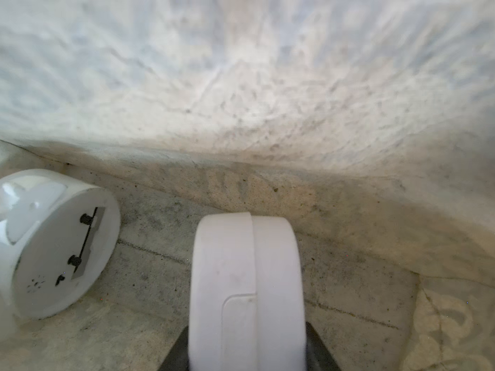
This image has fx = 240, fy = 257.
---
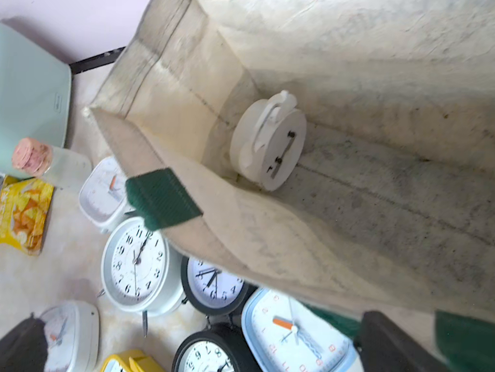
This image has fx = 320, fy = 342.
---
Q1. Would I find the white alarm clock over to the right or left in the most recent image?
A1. left

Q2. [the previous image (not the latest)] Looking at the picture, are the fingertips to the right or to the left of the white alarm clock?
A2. right

